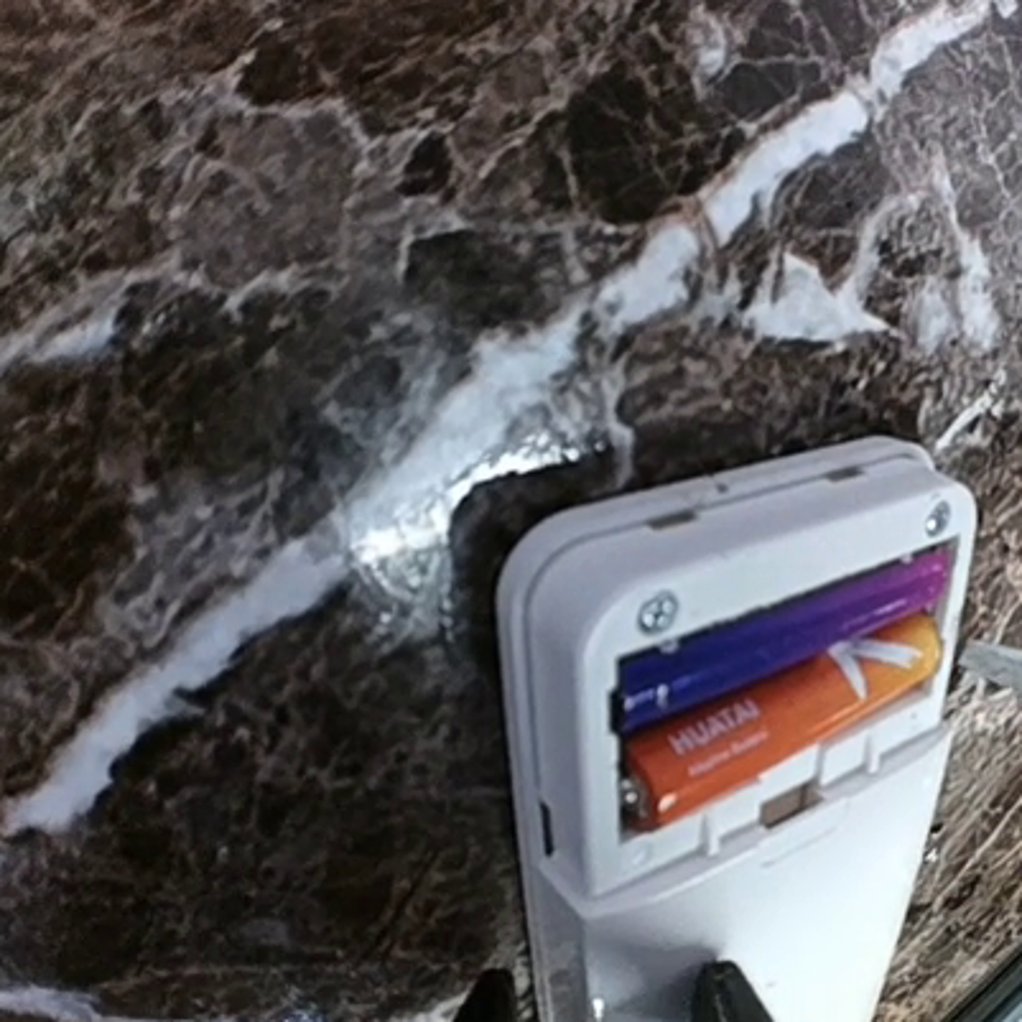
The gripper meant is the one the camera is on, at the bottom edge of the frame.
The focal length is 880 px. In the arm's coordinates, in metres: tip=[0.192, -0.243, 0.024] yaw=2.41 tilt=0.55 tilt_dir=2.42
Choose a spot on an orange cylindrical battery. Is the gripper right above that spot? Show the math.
Orange cylindrical battery: at (704, 753)
Spot straight below the gripper: (610, 1001)
Offset right in the image ≈ 0.008 m
Offset up in the image ≈ 0.037 m
Image right, in the arm's axes = (cos(yaw), sin(yaw)) = (cos(2.41), sin(2.41)) = (-0.744, 0.668)
Image up, in the arm's axes = (-sin(yaw), cos(yaw)) = (-0.668, -0.744)
Move = offset right * image right + offset up * image up = 0.008 * (-0.744, 0.668) + 0.037 * (-0.668, -0.744) = (-0.031, -0.022) m
Goal = tip + move = (0.192, -0.243) + (-0.031, -0.022) = (0.161, -0.265) m
Length of the move = sqrt((-0.031)^2 + (-0.022)^2) = 0.038 m
Lined up (within 0.02 m)? 0.038 >= 0.02, so no
